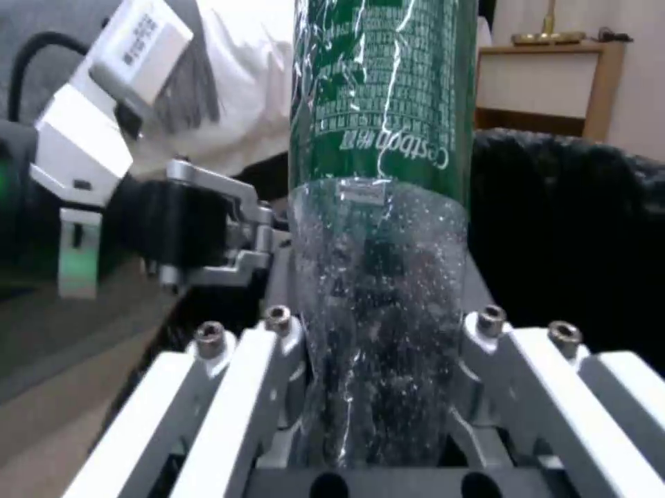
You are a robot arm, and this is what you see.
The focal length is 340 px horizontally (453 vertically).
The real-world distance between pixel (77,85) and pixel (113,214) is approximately 5 centimeters.
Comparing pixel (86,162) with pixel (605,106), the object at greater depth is pixel (605,106).
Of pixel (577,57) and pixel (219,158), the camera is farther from pixel (577,57).
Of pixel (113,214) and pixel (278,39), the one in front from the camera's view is pixel (113,214).
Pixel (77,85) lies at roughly 15 centimeters from the camera.
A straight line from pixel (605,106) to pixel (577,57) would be 26 centimeters long.
